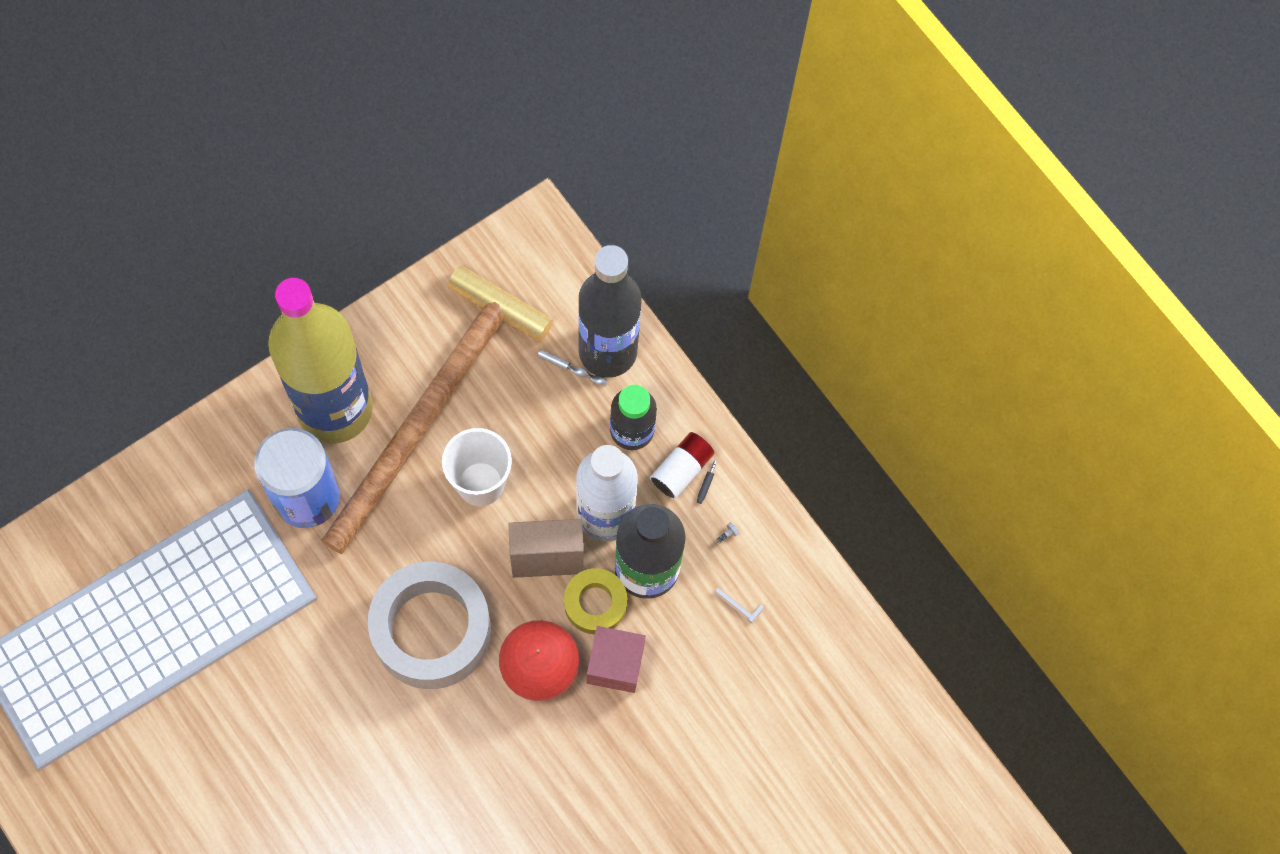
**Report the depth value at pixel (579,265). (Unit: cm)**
203 cm

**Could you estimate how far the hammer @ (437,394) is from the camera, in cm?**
196 cm

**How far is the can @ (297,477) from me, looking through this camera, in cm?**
183 cm

